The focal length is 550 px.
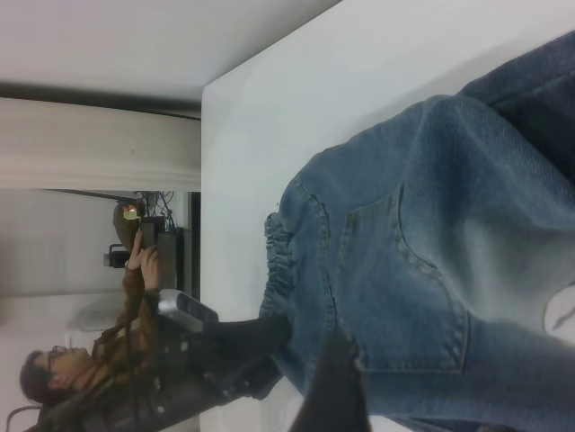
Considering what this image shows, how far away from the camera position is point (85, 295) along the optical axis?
258.1 centimetres

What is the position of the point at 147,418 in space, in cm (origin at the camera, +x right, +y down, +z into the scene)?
(-10.0, 14.7, 41.0)

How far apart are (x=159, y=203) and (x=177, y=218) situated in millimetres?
306

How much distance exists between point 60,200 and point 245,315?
210.2 cm

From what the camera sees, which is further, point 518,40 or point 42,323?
point 42,323

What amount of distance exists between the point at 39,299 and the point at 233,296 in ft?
6.701

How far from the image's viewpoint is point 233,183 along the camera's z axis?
0.749m

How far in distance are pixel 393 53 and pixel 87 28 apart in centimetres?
36.6

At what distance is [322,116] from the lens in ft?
1.640

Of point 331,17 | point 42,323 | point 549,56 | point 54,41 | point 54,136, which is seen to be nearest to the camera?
point 549,56

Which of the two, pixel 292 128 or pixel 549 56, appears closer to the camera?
pixel 549 56

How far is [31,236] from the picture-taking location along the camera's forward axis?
8.184 ft

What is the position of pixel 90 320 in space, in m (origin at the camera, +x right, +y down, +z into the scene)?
(-0.902, 0.470, 2.585)

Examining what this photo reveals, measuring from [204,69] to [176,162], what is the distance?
23.3cm

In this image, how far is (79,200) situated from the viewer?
8.483 ft

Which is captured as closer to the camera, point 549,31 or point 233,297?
point 549,31

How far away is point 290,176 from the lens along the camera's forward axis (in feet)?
1.854

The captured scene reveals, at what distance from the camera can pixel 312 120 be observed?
0.519 meters

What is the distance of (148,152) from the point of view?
0.937 metres

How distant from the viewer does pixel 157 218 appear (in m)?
2.108

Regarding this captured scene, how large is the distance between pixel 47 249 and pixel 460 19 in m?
2.496

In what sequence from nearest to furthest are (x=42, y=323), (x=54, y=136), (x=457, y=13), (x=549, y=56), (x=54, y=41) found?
1. (x=549, y=56)
2. (x=457, y=13)
3. (x=54, y=41)
4. (x=54, y=136)
5. (x=42, y=323)

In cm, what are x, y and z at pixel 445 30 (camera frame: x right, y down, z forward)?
(10.3, -12.1, 35.0)
